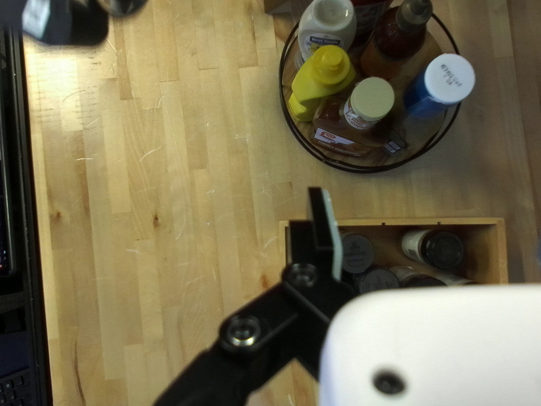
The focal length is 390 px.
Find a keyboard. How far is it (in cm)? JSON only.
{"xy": [12, 388], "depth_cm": 70.7}
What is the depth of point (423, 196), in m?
0.554
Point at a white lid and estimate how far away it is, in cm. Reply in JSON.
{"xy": [450, 71], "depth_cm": 32.0}
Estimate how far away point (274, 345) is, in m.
0.108
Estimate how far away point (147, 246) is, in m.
0.545
